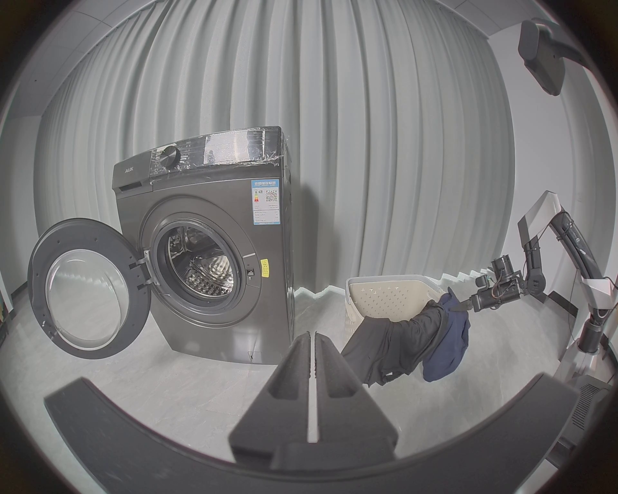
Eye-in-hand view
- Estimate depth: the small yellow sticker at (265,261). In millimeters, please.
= 446
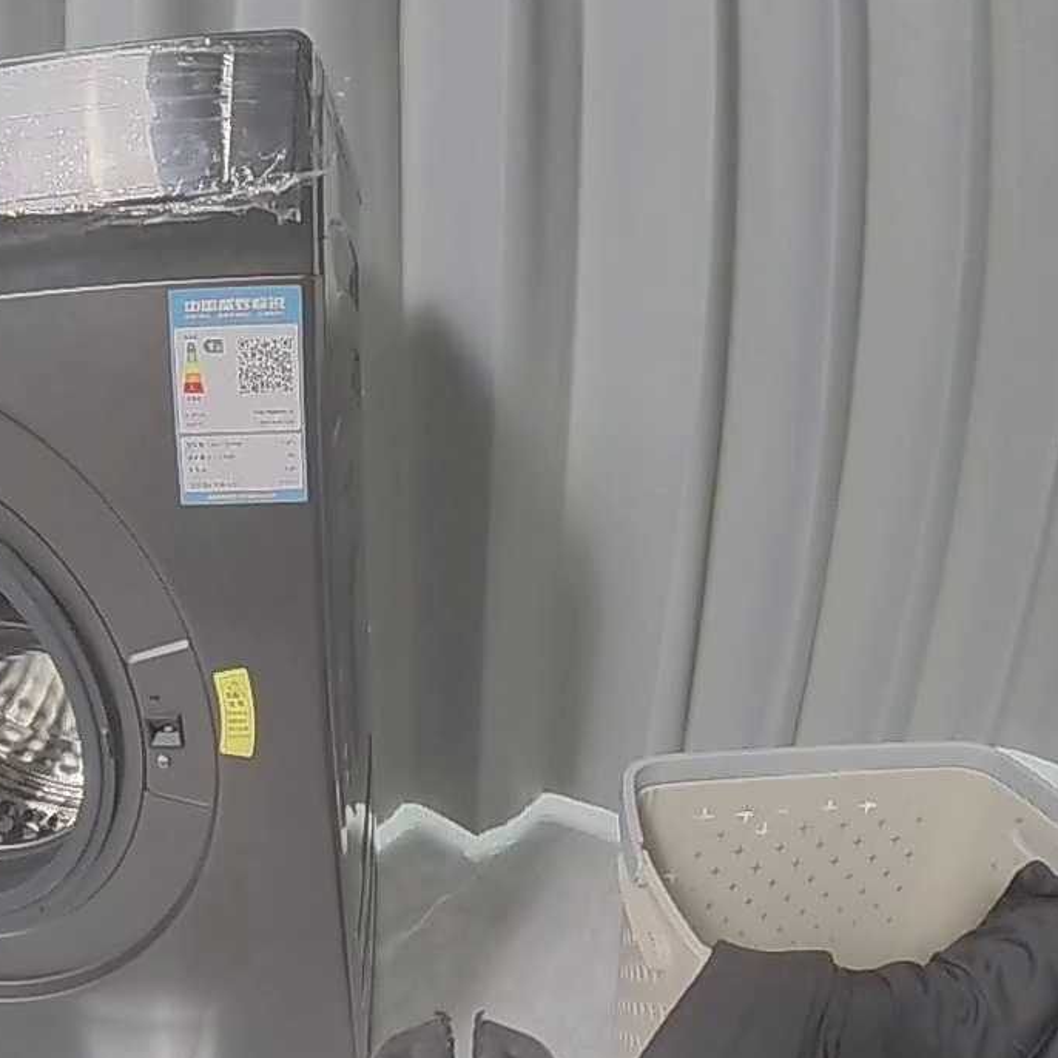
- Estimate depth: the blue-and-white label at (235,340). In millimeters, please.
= 382
